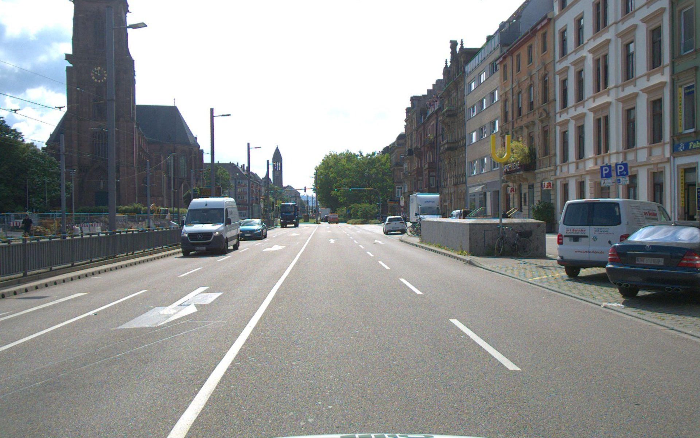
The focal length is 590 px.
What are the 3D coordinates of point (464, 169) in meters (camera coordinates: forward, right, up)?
(69.77, 12.85, 5.16)

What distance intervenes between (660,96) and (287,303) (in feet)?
85.0

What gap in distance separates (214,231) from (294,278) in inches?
521

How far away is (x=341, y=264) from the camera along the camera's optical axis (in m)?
20.0

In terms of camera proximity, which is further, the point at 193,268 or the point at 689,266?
the point at 193,268

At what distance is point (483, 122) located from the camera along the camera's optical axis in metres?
61.7

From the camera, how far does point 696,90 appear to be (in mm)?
26628

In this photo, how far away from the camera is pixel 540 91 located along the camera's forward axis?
150ft

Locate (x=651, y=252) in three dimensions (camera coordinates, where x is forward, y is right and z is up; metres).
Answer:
(10.88, 5.46, -0.64)

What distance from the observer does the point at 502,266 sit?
18972mm

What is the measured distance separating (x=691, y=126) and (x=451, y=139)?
1959 inches

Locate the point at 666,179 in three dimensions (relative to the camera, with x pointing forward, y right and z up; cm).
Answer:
(2902, 1530, 168)

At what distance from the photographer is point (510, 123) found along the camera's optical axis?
52.2 metres

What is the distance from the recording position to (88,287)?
15.4 metres

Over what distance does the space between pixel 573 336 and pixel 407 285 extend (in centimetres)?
619

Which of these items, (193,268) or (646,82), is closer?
(193,268)

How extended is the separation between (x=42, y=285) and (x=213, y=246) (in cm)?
1268

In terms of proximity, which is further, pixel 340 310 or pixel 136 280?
pixel 136 280

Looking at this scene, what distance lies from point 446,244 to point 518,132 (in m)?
26.5

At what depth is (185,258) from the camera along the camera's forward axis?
2605 cm

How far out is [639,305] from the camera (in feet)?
34.7

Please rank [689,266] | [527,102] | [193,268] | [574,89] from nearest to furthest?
[689,266] → [193,268] → [574,89] → [527,102]

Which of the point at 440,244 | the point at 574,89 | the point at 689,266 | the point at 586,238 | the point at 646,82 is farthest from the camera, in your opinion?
the point at 574,89
